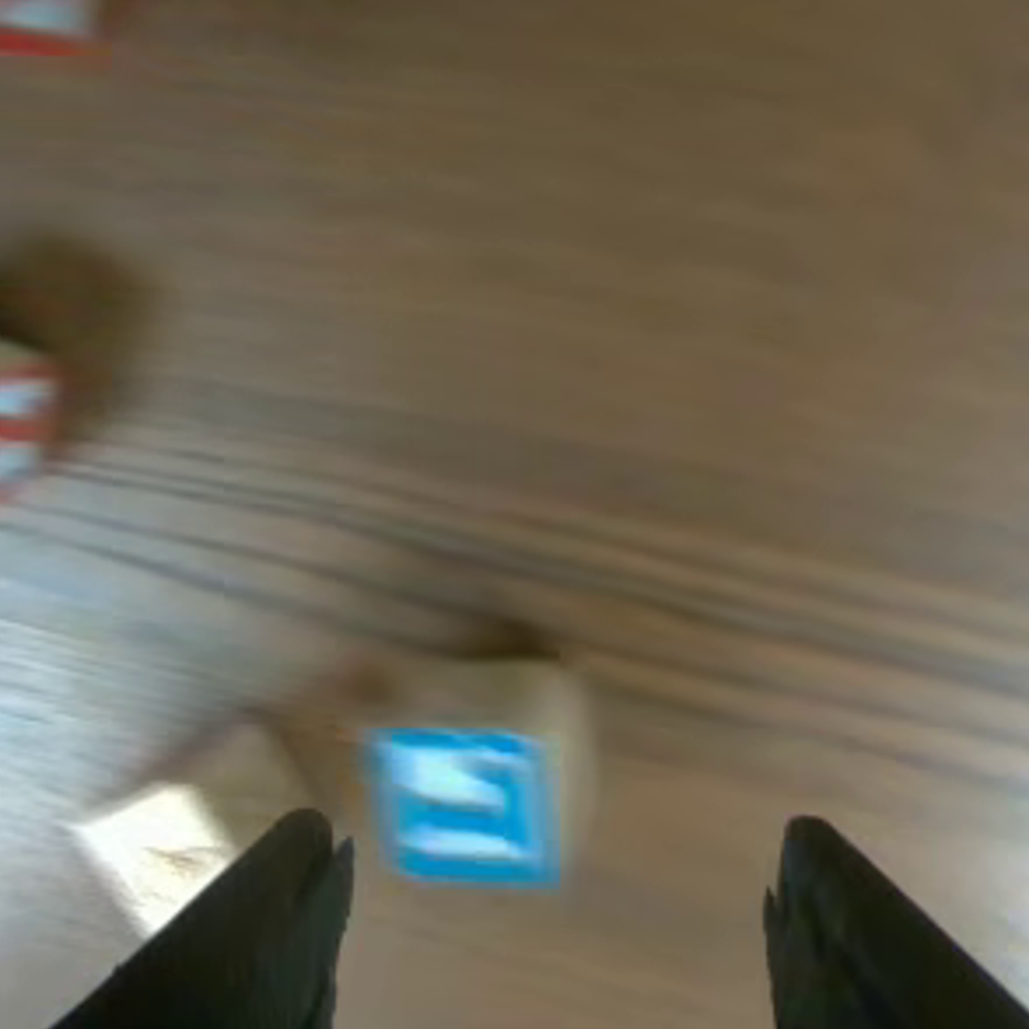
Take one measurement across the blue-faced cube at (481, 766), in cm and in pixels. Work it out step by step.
Physical size ≈ 4.2 cm
Endpoints: (481, 663), (481, 883)
Size in the image = 883 − 663 = 220 px
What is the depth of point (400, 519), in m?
0.226
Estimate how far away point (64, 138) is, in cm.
22.3
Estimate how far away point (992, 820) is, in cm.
21.3
